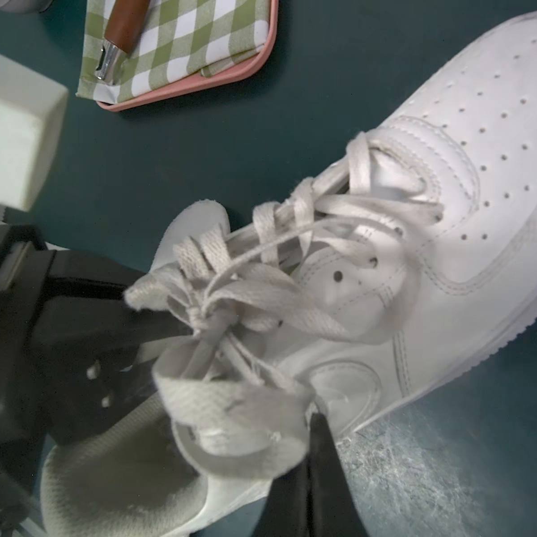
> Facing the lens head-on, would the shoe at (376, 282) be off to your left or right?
Left.
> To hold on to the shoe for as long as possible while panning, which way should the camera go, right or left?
Right.
